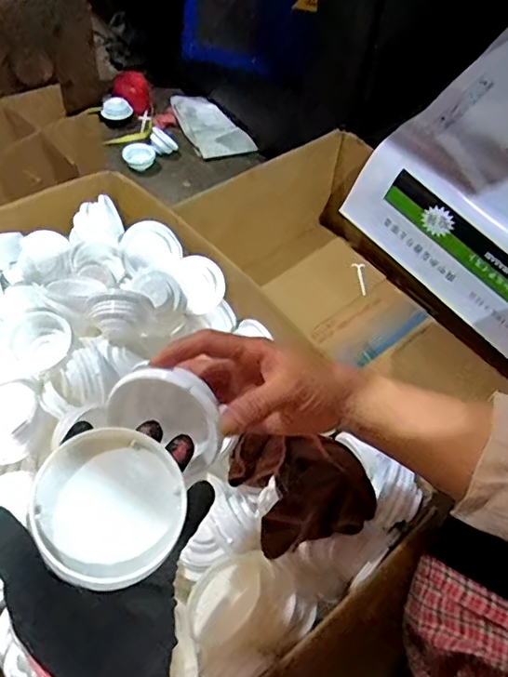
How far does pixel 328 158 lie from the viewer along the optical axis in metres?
1.12

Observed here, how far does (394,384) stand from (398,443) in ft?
0.14

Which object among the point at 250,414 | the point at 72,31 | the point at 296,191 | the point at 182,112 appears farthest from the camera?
the point at 182,112

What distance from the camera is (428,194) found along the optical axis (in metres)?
1.02

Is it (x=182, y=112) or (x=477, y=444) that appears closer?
(x=477, y=444)

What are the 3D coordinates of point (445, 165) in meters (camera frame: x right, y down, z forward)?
(0.363, -0.327, 1.018)

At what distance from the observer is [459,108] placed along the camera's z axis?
1.08 m

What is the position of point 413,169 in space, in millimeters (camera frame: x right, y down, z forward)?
(307, -325, 1034)

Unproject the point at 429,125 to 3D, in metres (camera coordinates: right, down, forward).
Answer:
(0.347, -0.422, 1.062)

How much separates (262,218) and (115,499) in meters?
0.98

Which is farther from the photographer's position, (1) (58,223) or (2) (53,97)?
(2) (53,97)

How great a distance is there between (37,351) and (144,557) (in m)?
0.42

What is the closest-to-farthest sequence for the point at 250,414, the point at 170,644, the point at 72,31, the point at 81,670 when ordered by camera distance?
the point at 81,670
the point at 170,644
the point at 250,414
the point at 72,31

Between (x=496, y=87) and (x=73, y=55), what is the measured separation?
100.5 cm

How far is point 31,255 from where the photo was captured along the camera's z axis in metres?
0.77

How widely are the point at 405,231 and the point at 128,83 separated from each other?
0.88m

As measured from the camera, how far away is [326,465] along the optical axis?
21.04 inches

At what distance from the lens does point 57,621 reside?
27.7cm

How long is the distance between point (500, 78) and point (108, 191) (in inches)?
30.07

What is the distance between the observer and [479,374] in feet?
3.52

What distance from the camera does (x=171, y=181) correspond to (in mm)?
1372

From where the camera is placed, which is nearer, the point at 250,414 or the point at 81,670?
the point at 81,670

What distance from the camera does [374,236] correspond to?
1.11m
